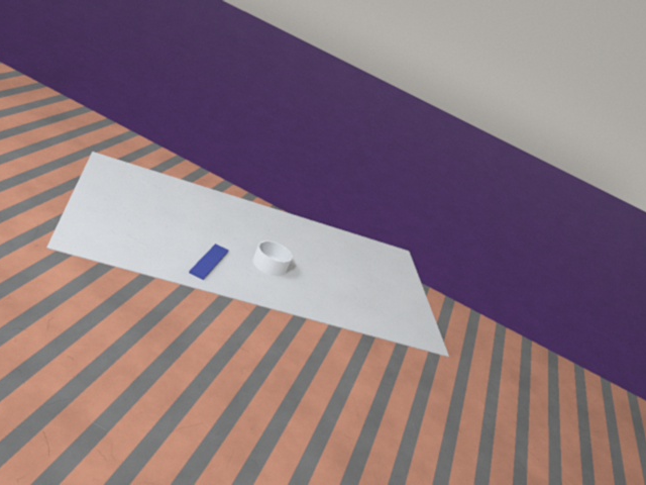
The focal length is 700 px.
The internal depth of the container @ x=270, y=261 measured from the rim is 0.8 in.
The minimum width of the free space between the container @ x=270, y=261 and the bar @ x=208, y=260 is 1.3 in.
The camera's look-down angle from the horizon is 26°.
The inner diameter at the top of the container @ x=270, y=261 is 1.7 in.
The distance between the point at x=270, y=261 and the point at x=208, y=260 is 3.0 in.
